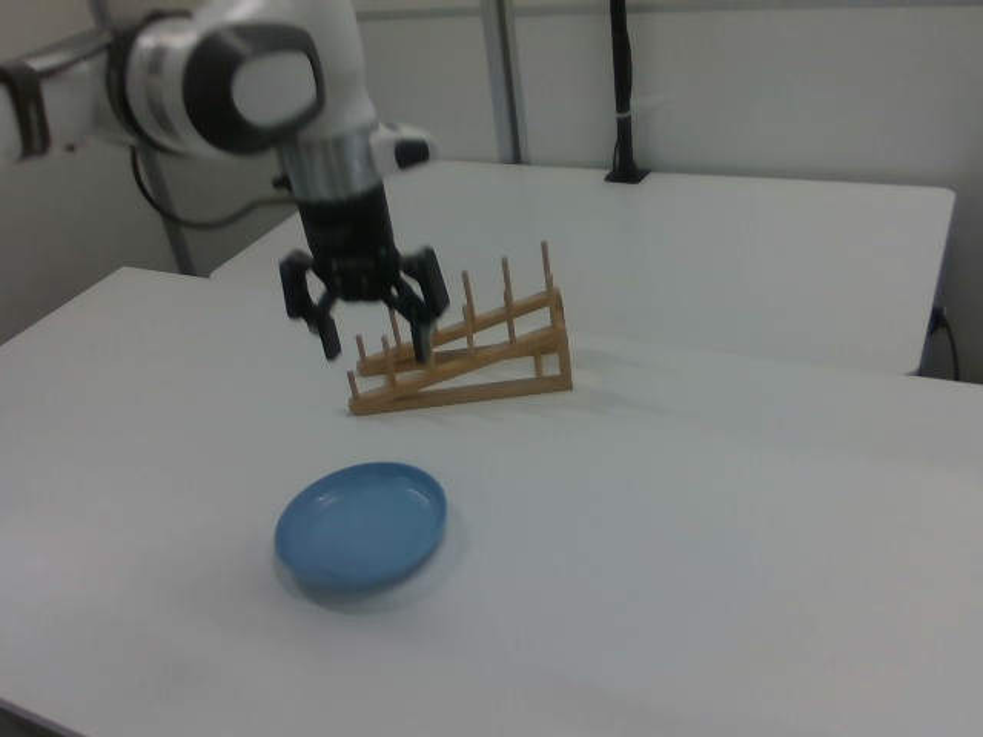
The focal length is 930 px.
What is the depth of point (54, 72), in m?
0.67
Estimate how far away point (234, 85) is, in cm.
63.9
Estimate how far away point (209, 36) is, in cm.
63.9
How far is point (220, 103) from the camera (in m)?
0.64
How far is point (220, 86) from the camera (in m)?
0.64
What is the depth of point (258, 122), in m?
0.66
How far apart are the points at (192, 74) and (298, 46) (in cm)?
8.2
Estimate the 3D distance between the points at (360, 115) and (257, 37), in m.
0.11
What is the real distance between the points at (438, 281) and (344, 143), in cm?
14.9
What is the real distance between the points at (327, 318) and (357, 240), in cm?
11.6
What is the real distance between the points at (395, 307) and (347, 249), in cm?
7.0
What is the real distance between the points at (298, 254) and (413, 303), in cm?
11.5
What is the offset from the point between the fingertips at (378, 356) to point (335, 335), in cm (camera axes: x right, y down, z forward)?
-4.2, -2.0, 0.9
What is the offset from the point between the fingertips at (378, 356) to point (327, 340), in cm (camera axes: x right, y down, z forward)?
-4.7, -1.6, -0.5
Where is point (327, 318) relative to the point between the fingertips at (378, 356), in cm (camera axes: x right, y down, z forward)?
-4.7, -3.6, -0.3
